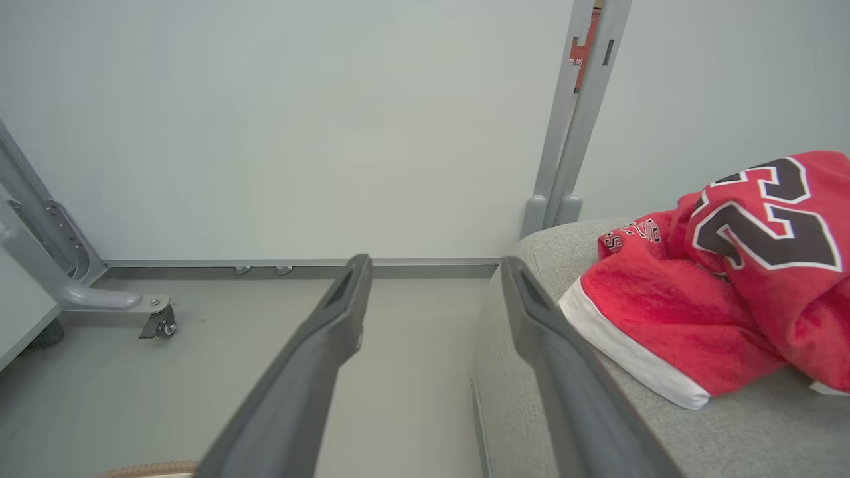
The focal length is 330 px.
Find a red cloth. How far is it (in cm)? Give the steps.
Position in the image: (718, 283)
Endpoints: (715, 182), (715, 394)
Apparent size = 394 - 182 = 212 px
Real size ≈ 12.8 cm
Distance = focal length · real size / apparent size = 330 · 12.8 / 212 = 19.9 cm
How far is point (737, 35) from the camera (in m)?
0.465
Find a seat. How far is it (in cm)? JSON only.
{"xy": [768, 430], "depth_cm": 17.1}
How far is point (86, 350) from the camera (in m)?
0.604
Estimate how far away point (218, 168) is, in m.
0.579
